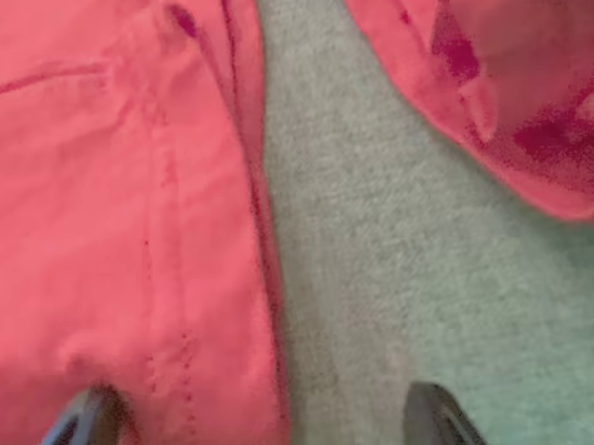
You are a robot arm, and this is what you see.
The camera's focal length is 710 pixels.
From the viewpoint of this shot, is point (305, 57) under 70 millimeters away?
Answer: No.
From the viewpoint of this shot, is point (201, 344) under 200 millimeters away?
Answer: Yes.
From the viewpoint of this shot, is point (493, 221) under 150 millimeters away?
Answer: Yes.
From the viewpoint of this shot, is point (151, 22) under 64 millimeters away?
Answer: No.
